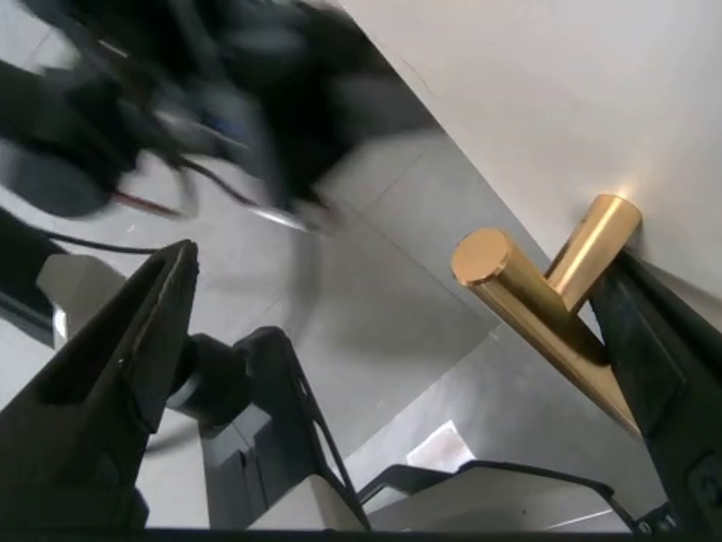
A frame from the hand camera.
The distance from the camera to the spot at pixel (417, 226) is 28.2 inches.
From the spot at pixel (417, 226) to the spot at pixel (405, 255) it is 2.0 inches.
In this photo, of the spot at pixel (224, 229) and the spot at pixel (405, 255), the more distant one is the spot at pixel (405, 255).
